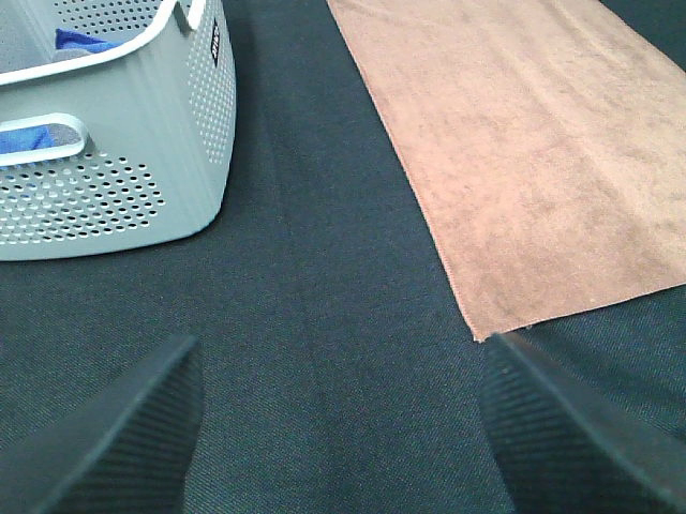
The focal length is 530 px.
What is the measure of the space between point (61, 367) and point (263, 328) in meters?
0.156

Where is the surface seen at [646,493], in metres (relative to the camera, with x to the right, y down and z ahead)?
(0.036, 0.031, 0.063)

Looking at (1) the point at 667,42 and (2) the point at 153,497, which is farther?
(1) the point at 667,42

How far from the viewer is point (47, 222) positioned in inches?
17.01

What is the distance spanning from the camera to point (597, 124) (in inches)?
20.95

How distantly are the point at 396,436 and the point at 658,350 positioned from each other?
195 mm

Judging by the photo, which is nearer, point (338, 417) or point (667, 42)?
point (338, 417)

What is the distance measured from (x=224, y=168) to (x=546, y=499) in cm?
44.3

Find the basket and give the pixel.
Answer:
(107, 205)

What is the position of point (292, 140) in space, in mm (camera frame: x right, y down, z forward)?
(-52, -98, 558)

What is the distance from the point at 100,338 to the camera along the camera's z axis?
423 mm

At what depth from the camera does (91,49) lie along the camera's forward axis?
0.621 metres

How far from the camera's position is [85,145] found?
1.208 feet

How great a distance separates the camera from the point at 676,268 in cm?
41.5

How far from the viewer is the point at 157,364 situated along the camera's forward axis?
9.9 centimetres

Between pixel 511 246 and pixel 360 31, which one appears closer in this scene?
pixel 511 246

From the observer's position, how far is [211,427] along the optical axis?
368 mm

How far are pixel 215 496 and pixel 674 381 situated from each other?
0.312 m
